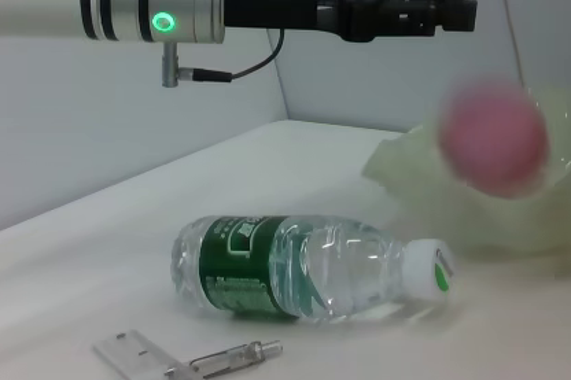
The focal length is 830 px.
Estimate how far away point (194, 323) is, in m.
0.542
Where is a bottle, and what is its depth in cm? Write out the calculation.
Position in the image: (312, 268)
Opposite edges: (312, 216), (312, 318)
Apparent size = 318 - 216 = 102 px
True size: about 5.9 cm
Depth = focal length * true size / apparent size = 830 * 5.9 / 102 = 48.0 cm
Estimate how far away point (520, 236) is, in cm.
50.6
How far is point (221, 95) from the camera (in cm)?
100.2
